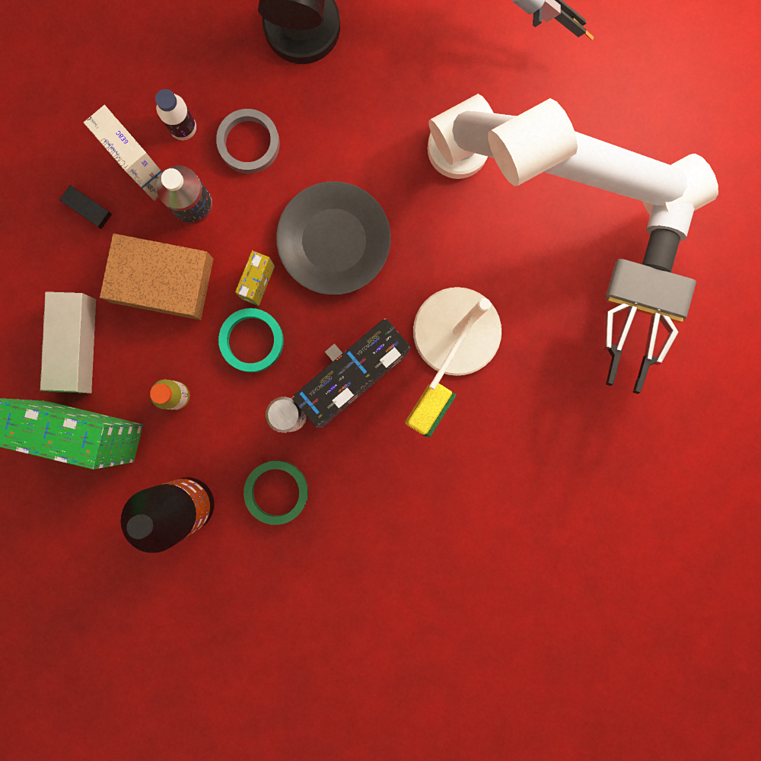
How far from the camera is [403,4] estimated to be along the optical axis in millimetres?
1500

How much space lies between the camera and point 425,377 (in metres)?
1.473

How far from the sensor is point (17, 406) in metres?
1.244

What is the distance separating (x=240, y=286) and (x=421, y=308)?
294 mm

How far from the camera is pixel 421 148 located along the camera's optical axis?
1490 millimetres

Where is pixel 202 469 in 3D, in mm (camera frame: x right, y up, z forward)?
(-290, -145, 1461)

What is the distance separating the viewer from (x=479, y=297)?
146.6cm

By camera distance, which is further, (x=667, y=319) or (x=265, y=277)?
(x=265, y=277)

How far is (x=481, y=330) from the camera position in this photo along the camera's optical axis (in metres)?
1.464

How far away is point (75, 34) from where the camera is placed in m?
1.489

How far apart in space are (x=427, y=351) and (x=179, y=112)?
21.11 inches

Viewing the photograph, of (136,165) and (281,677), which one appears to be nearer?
(136,165)

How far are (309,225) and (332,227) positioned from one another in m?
0.039

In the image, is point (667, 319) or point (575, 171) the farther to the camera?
point (667, 319)

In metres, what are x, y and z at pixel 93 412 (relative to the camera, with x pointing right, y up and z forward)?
(-0.463, -0.052, 1.453)

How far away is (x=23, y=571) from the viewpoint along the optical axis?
4.755 feet

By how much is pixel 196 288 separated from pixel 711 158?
871 mm
